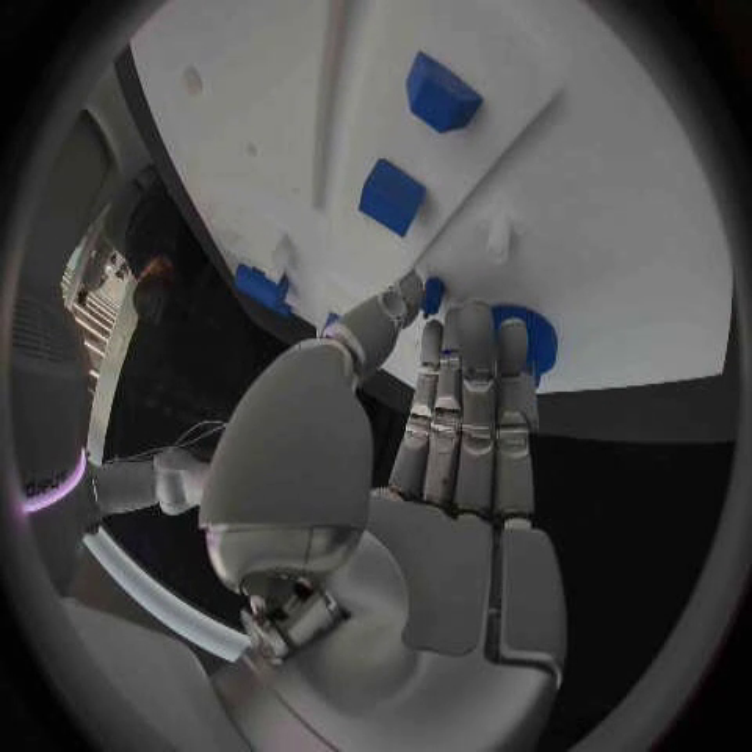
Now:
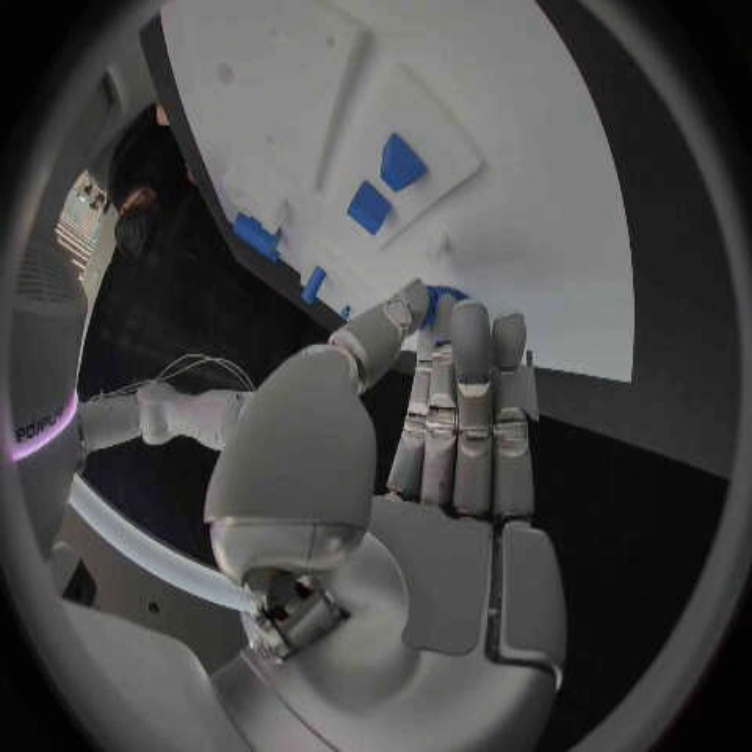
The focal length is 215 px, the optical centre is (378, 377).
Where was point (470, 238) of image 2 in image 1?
[544, 220]
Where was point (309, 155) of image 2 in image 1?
[300, 151]
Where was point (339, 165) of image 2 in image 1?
[342, 155]
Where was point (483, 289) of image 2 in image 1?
[558, 296]
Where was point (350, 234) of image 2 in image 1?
[368, 258]
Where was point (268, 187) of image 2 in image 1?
[262, 221]
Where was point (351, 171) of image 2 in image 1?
[358, 154]
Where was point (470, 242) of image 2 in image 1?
[544, 225]
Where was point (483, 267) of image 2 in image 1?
[561, 262]
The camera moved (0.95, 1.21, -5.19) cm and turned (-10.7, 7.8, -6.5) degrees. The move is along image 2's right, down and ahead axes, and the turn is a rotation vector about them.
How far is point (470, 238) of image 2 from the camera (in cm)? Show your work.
Same point in image 1: (544, 220)
Lens distortion: too large to triangulate
Depth by eye ≈ 11.4 cm
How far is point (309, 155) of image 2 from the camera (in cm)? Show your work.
Same point in image 1: (300, 151)
Lens distortion: too large to triangulate
Depth by eye ≈ 10.5 cm
